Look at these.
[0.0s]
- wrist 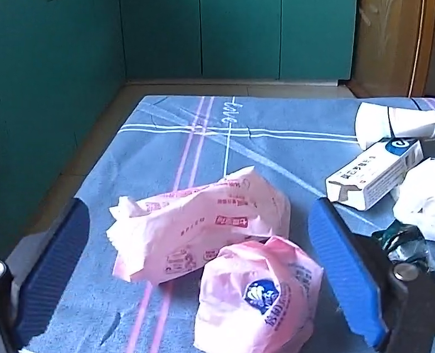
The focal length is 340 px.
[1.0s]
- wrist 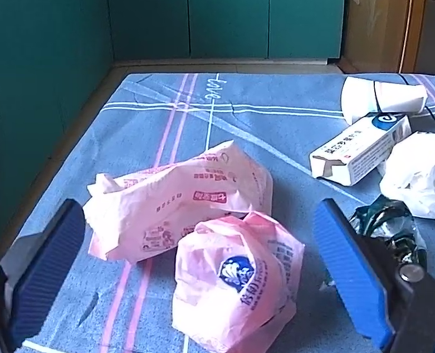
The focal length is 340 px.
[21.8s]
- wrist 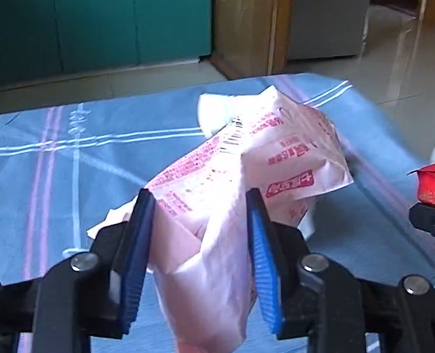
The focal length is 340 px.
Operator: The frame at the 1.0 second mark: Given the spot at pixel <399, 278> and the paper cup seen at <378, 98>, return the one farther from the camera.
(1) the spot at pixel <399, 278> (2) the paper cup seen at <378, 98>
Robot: (2) the paper cup seen at <378, 98>
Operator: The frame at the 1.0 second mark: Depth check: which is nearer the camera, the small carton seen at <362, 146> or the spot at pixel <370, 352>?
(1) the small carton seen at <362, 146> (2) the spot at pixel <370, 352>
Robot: (2) the spot at pixel <370, 352>
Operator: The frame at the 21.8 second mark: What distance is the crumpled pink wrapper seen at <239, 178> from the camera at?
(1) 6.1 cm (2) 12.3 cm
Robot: (2) 12.3 cm
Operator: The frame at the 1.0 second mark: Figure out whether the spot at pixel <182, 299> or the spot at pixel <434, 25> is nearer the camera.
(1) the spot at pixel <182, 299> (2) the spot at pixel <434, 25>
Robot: (1) the spot at pixel <182, 299>
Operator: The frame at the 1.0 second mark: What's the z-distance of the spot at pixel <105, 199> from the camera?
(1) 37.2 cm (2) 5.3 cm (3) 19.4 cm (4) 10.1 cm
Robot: (3) 19.4 cm
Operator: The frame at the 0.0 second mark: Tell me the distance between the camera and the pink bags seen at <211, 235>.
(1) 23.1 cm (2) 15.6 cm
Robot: (1) 23.1 cm
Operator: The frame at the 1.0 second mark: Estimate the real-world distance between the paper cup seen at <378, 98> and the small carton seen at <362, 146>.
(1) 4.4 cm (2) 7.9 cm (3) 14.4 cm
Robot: (2) 7.9 cm
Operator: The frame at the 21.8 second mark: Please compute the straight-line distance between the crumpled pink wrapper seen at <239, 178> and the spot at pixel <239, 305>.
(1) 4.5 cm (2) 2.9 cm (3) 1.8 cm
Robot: (1) 4.5 cm
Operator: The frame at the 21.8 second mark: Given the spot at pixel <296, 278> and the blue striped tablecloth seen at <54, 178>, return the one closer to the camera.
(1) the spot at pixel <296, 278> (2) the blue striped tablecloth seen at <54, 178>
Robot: (1) the spot at pixel <296, 278>
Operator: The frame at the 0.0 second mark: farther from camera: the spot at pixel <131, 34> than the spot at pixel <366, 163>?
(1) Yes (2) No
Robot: (1) Yes
